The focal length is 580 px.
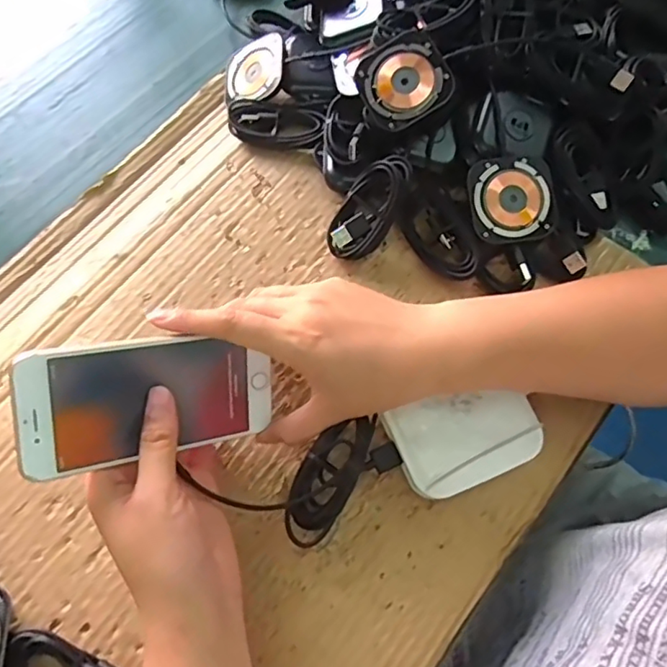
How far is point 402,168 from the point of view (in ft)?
1.320

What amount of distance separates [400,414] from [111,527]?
0.173 meters

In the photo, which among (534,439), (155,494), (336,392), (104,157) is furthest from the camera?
(104,157)

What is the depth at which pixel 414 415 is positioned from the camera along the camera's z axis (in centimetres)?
35.9

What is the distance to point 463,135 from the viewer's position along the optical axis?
1.390 feet

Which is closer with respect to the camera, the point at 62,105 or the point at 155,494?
the point at 155,494

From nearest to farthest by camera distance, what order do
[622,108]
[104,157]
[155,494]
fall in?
[155,494] → [622,108] → [104,157]

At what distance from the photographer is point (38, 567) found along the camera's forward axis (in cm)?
34.7

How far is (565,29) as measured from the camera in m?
0.422

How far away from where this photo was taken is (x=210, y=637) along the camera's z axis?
11.10 inches

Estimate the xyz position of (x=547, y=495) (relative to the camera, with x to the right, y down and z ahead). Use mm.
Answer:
(140, 105, 381)

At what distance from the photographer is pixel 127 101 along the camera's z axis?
48.6 centimetres

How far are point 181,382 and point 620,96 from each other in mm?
369

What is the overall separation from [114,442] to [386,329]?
158 millimetres

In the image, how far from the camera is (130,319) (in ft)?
1.307

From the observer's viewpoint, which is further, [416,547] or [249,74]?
[249,74]

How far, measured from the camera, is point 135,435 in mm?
307

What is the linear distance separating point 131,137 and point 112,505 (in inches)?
12.62

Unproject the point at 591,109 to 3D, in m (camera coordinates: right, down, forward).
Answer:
(0.193, -0.168, 0.425)

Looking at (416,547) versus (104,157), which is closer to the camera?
(416,547)

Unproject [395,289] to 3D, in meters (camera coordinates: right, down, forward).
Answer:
(0.044, -0.032, 0.413)

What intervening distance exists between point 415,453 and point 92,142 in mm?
364

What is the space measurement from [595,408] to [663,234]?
16.4 cm
